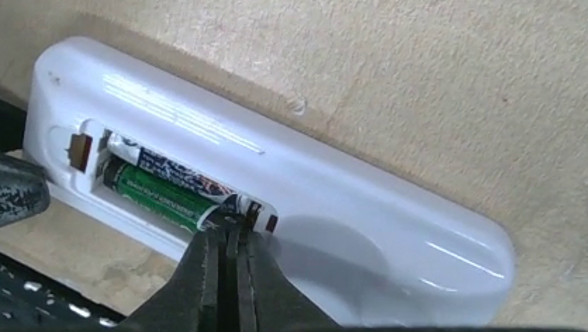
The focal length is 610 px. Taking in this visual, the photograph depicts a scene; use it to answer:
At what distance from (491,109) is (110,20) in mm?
102

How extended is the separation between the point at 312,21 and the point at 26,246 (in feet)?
0.439

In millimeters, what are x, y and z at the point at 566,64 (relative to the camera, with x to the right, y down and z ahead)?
(58, -22, 136)

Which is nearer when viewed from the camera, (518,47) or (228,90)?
(518,47)

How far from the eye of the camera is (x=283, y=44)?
0.500 feet

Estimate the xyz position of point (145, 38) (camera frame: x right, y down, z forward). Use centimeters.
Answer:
(-4.1, -3.5, 16.3)

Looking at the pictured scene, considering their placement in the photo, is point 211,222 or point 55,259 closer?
point 211,222

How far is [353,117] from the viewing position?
155 millimetres

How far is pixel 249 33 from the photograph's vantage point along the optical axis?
6.05 inches

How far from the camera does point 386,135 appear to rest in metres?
0.155

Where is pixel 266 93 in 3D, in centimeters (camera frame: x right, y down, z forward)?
(-0.8, -1.9, 15.9)

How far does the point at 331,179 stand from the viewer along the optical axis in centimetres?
14.6

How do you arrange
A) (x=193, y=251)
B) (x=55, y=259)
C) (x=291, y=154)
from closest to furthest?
(x=193, y=251) → (x=291, y=154) → (x=55, y=259)

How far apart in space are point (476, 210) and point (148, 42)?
96 mm

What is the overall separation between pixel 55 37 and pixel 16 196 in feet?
0.161

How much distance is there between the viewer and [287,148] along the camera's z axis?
0.148 meters

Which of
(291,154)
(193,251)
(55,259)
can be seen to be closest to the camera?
(193,251)

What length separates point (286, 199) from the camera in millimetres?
148

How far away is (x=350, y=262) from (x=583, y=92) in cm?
6.4

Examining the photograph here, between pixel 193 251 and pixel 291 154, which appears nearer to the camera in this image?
pixel 193 251

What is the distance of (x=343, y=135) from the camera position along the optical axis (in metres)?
0.158

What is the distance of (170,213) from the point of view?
0.523ft

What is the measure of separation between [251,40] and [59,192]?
0.227 feet
